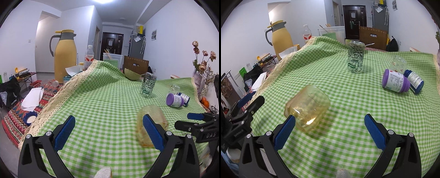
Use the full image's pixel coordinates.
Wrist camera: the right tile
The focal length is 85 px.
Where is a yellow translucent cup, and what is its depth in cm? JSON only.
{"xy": [308, 107], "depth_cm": 14.8}
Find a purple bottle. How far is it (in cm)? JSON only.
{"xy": [395, 82], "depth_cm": 19.6}
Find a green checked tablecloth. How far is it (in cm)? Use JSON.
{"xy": [351, 104], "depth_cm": 22.0}
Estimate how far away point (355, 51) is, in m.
0.263
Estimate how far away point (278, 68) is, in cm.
34.6
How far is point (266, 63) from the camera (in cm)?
158.4
